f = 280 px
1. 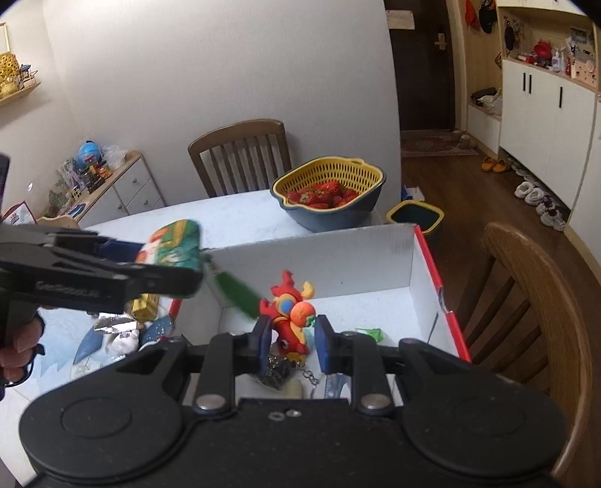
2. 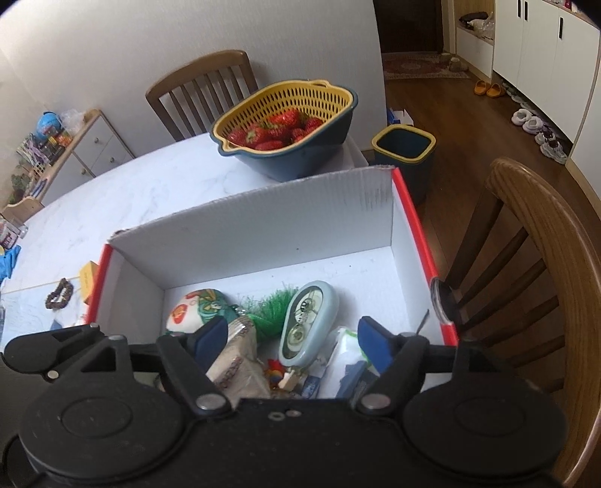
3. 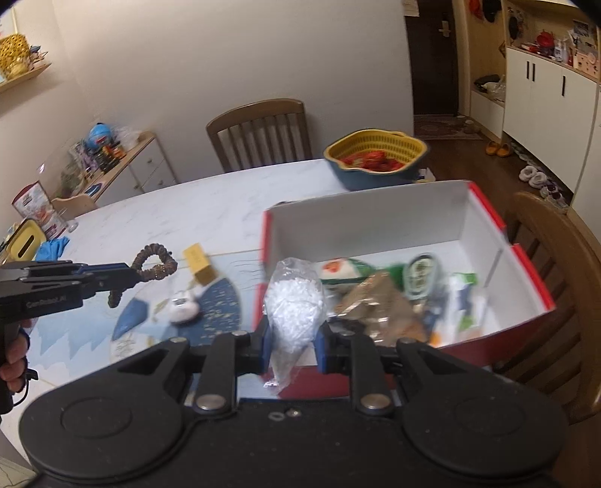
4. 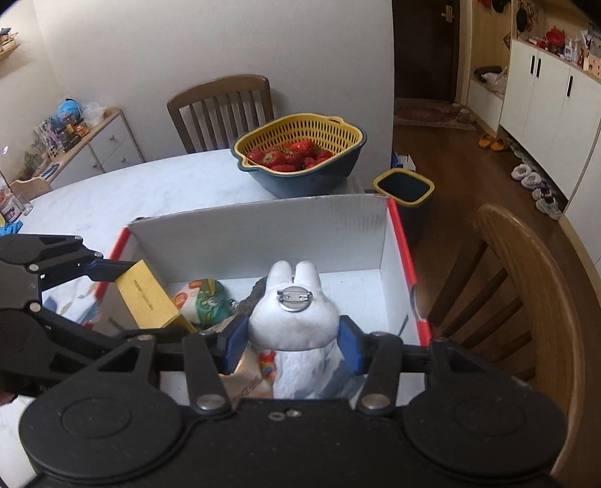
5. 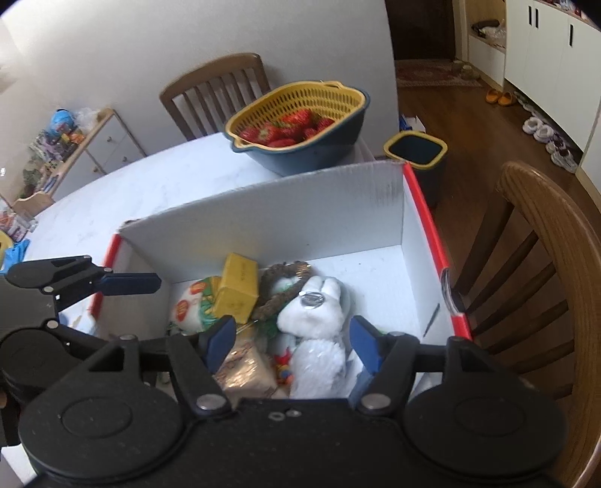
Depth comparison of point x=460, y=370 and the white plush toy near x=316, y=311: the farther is the white plush toy near x=316, y=311.
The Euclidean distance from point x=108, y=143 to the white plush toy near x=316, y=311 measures 1319 mm.
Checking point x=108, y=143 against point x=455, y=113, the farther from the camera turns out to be point x=455, y=113.
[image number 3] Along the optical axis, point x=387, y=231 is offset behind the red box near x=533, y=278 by 176 mm.
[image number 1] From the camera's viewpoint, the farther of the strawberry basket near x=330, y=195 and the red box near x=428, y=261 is the strawberry basket.
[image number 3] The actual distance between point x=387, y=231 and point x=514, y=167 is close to 2251 mm.
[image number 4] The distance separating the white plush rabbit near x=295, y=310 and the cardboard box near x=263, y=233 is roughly 160 mm.
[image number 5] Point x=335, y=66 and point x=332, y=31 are 161 mm apart.
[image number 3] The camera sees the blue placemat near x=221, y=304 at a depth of 403 mm.
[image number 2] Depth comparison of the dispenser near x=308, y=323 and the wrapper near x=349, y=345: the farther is the dispenser.
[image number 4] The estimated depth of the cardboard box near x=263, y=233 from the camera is 281 mm.
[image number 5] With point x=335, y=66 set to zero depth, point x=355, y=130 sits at -633 mm.
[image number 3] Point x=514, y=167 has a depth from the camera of 1692 mm.
